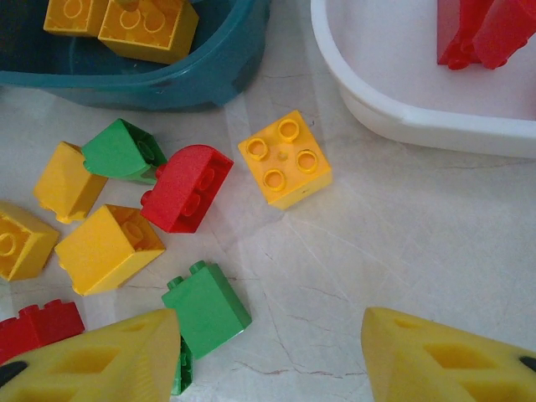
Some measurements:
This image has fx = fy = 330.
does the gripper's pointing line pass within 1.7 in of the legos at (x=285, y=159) yes
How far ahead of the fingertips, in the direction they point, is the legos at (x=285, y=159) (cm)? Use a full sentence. Counting only the direction the gripper points, the legos at (x=285, y=159) is ahead of the jaw tips by 7.0 cm.
